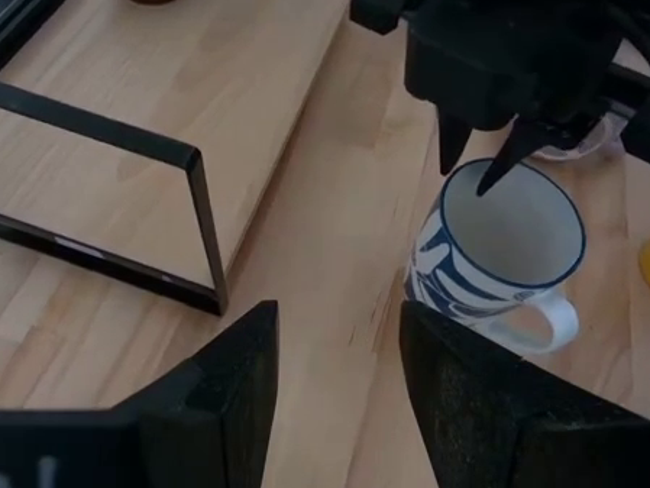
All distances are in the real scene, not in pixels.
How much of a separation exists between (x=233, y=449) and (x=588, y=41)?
0.613ft

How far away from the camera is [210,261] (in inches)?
9.89

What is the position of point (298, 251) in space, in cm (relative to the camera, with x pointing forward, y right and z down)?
(36.2, -2.1, 0.6)

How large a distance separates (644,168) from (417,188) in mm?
230

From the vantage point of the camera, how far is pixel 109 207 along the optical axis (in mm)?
307

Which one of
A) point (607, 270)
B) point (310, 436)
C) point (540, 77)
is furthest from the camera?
point (607, 270)

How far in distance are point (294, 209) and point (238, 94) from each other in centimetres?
10.1

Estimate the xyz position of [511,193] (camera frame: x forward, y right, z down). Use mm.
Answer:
(281, 110, -30)

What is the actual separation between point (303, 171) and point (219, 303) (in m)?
0.145

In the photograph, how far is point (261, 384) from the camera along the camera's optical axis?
0.263 ft

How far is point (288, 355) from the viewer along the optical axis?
32.3 centimetres

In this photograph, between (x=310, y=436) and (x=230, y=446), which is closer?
(x=230, y=446)

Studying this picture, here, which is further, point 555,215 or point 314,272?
point 314,272

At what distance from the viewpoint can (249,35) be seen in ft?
1.317

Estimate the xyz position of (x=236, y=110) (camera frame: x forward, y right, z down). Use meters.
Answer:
(0.360, -0.069, -0.103)

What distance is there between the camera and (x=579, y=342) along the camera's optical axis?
359mm

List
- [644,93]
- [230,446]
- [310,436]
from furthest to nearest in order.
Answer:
[310,436]
[644,93]
[230,446]

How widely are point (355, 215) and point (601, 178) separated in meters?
0.239

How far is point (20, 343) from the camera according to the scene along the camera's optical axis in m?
0.301

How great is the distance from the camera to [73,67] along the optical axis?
36.1cm

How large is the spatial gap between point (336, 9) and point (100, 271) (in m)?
0.309

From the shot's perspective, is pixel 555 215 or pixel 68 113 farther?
pixel 555 215

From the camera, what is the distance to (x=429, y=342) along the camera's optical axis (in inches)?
3.47
